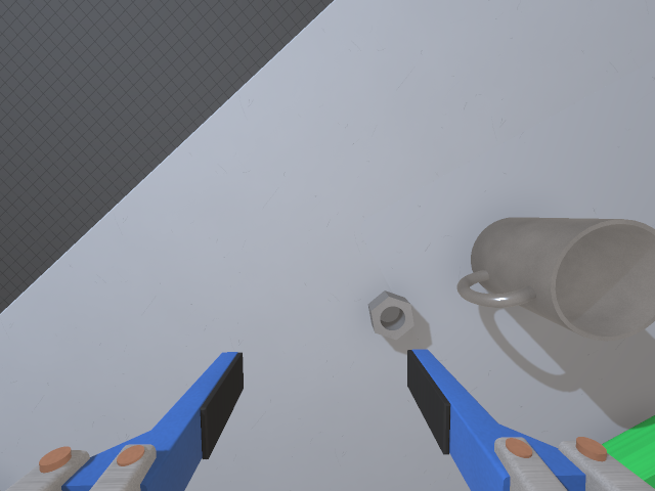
Input: Tell me whether the mug at (586, 276) is closer to the camera than the box at (636, 450).
Output: Yes.
Input: Tell me whether point (630, 289) is closer to the camera than point (193, 158).
Output: Yes.
Input: I want to know how far point (359, 392) is from the camera.
Output: 28.8 cm.
Input: How far does the box at (636, 450) sit from the nut at (395, 324)?
Output: 28.0 cm.
Input: From the camera, how far is point (355, 90)?
Output: 25.2 cm.
